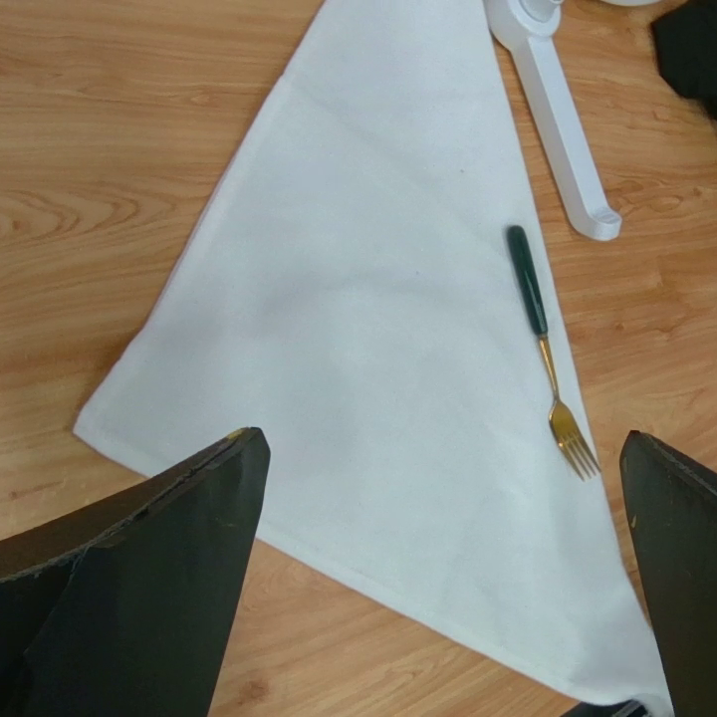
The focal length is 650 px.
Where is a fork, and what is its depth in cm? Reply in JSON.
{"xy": [572, 444], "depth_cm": 48.9}
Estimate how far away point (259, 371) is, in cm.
36.7
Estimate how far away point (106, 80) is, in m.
0.34
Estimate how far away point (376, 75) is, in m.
0.43
